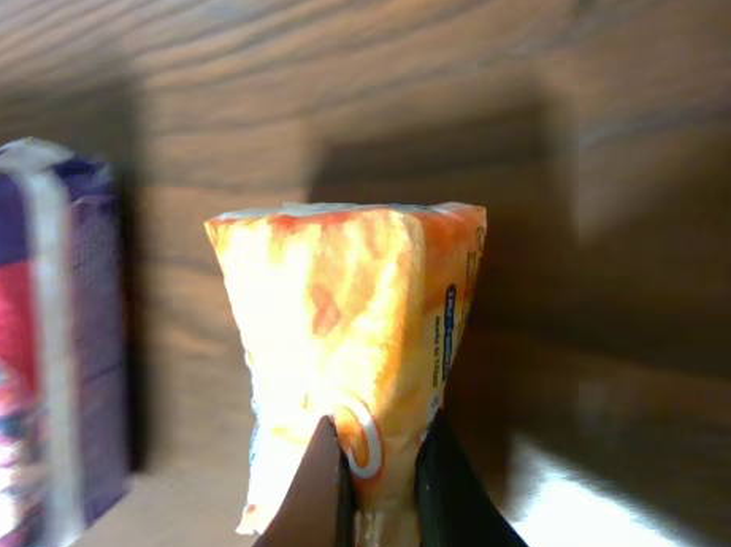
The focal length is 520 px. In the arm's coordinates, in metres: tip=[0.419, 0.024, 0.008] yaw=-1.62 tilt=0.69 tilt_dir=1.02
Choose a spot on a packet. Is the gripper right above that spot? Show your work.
Packet: pixel (349, 275)
Spot straight below the gripper: (421, 423)
Gap right in the image ≈ 0.008 m (measured in the arm's xy plane; from this camera angle, the point appears left of the landing spot)
Gap up in the image ≈ 0.036 m
Image right, in the arm's axes = (cos(yaw), sin(yaw)) = (cos(-1.62), sin(-1.62)) = (-0.049, -0.999)
Image up, in the arm's axes = (-sin(yaw), cos(yaw)) = (0.999, -0.049)
Move = gap right × image right + gap up × image up = 0.008 × (-0.049, -0.999) + 0.036 × (0.999, -0.049) = (0.036, -0.010) m
New position = tip + move = (0.419, 0.024) + (0.036, -0.010) = (0.455, 0.014) m
Distance to move = √(0.036² + (-0.010)²) = 0.037 m
Lined up (within 0.02 m)? 0.037 ≥ 0.02, so no
